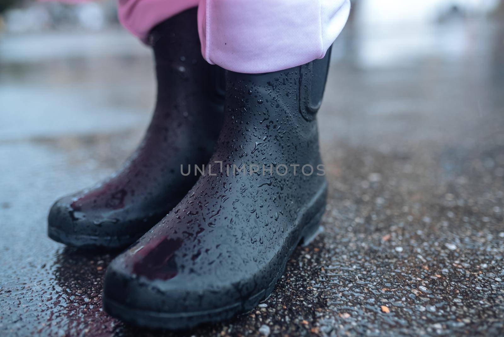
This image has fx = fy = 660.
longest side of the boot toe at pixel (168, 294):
4.3 in.
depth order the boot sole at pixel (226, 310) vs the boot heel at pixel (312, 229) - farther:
The boot heel.
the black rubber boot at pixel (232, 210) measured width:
4.1 in.
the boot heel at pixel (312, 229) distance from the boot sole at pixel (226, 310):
6.6 in.
